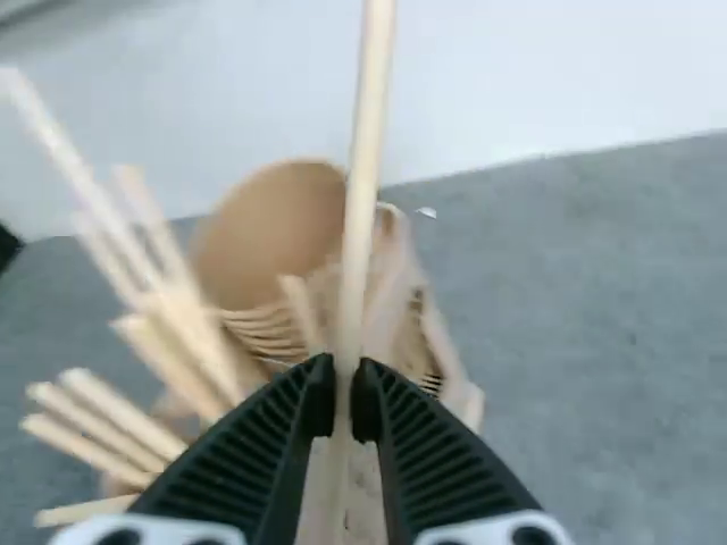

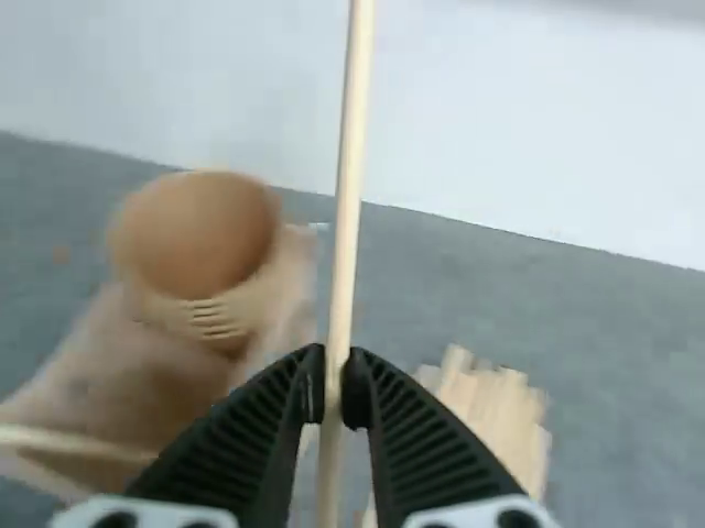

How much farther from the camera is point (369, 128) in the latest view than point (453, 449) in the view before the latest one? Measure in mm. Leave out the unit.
332
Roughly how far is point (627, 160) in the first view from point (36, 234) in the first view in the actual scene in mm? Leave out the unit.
672
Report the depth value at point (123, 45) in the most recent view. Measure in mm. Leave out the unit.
424
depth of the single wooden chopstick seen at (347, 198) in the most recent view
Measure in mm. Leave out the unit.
122
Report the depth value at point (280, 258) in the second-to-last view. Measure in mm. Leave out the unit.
221
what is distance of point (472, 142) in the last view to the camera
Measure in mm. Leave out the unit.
412
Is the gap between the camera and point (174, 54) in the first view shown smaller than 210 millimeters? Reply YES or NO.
NO
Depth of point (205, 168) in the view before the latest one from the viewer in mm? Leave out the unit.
502
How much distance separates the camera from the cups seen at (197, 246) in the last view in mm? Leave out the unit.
234
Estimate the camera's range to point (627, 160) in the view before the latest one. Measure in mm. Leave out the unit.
391
